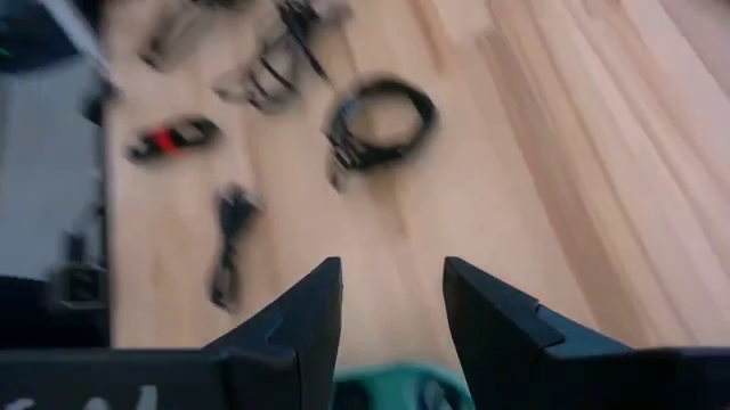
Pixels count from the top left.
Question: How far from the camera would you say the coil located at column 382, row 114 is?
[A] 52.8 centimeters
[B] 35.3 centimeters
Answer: B

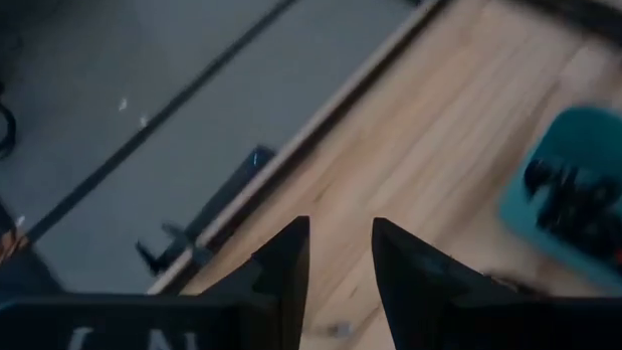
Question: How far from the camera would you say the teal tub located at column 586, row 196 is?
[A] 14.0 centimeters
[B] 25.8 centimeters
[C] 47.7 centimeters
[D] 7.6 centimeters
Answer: C

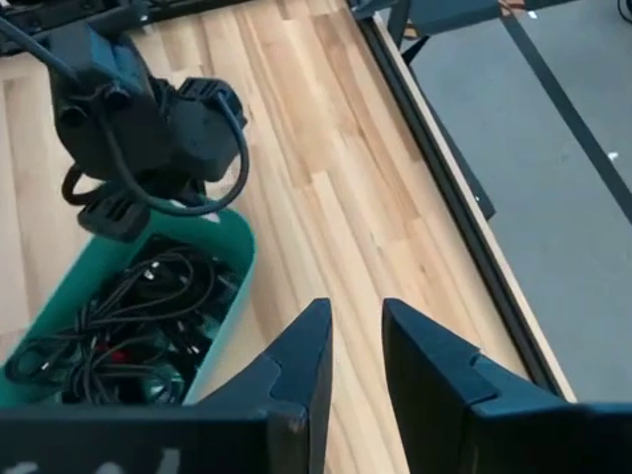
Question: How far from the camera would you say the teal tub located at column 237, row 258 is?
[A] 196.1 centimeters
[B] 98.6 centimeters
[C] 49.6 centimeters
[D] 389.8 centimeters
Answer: C

